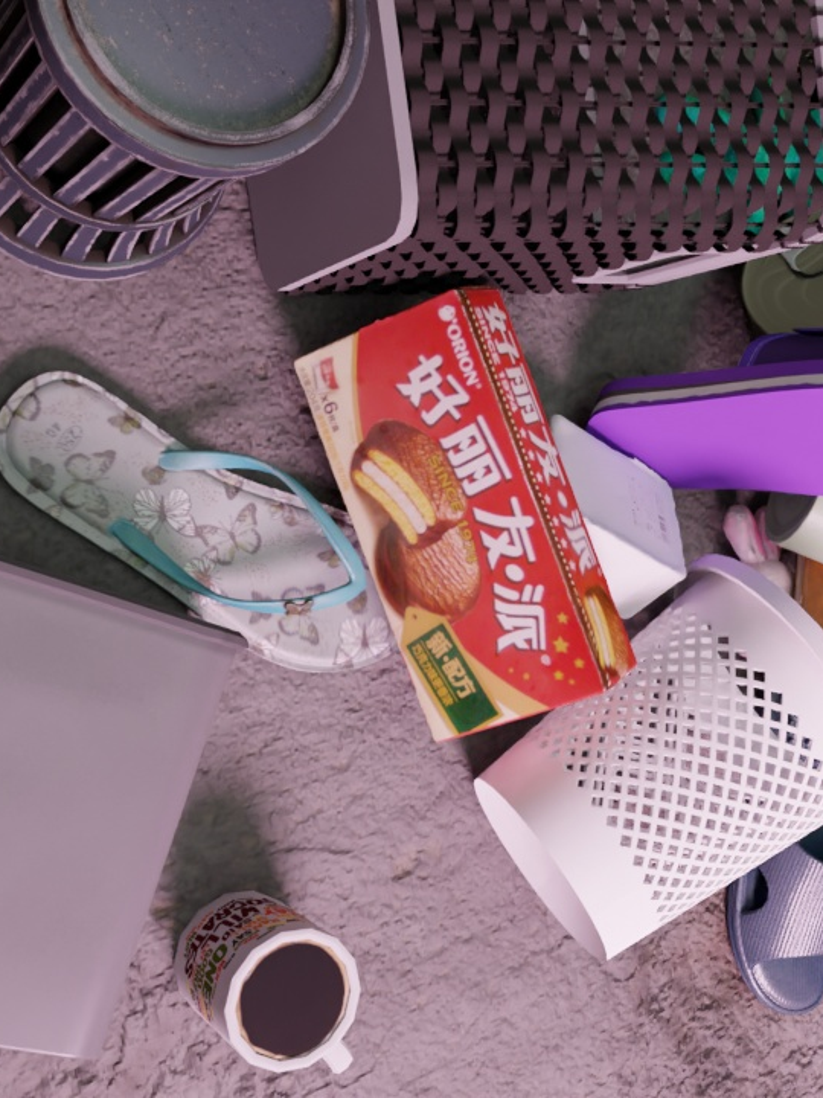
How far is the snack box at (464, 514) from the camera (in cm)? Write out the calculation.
Edges: (392, 315), (538, 714)
Real size ≈ 24.1 cm
Size in pixels = √((538 − 392)² + (714 − 315)²) = 425 px
Focal length ≈ 1400 px
Depth = focal length × real size / size in pixels = 1400 × 24.1 / 425 = 79.4 cm
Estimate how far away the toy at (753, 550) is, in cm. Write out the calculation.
Edges: (734, 498), (790, 593)
Real size ≈ 7.7 cm
Size in pixels = √((790 − 734)² + (593 − 498)²) = 110 px
Depth = focal length × real size / size in pixels = 1400 × 7.7 / 110 = 98.0 cm
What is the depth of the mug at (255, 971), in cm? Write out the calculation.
Edges: (177, 982), (360, 982)
Real size ≈ 10.1 cm
Size in pixels = 360 − 177 = 183 px
Depth = focal length × real size / size in pixels = 1400 × 10.1 / 183 = 77.3 cm
